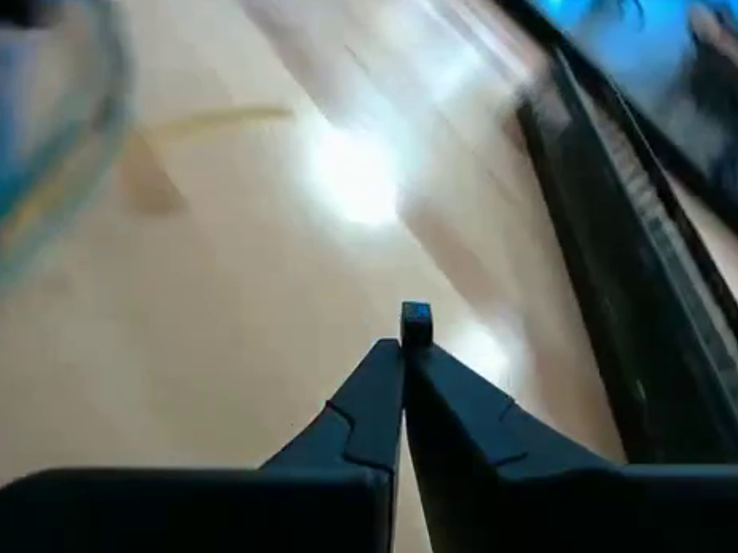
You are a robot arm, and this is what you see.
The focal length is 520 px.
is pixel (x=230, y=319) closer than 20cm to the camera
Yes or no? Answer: Yes.
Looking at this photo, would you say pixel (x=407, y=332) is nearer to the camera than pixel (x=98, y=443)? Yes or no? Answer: Yes.
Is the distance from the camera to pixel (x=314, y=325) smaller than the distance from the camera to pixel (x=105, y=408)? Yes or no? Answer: No.
